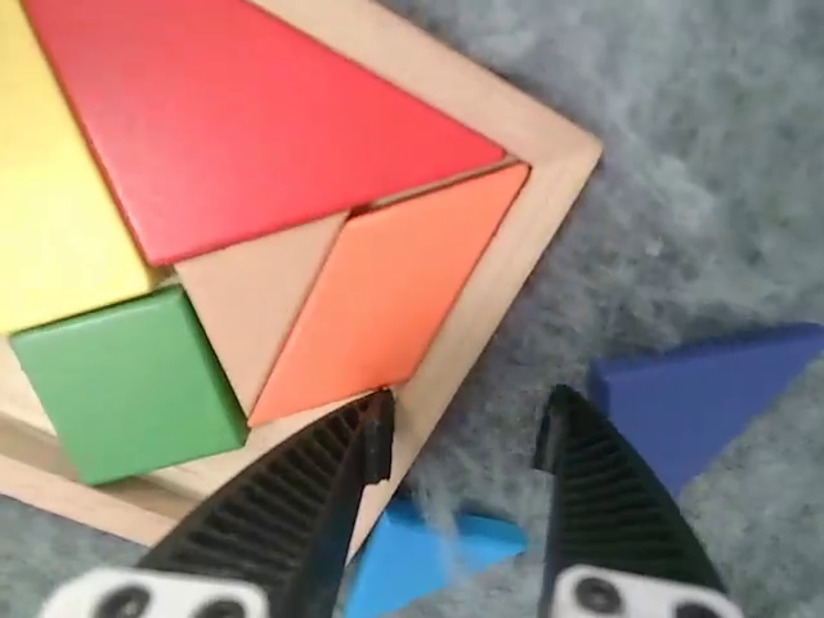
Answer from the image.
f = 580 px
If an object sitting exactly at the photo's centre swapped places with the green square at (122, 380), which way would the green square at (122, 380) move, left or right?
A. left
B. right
B.
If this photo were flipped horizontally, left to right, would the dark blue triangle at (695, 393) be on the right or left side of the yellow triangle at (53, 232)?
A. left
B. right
A.
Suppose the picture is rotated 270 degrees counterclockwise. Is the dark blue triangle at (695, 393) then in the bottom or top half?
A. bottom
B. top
A.
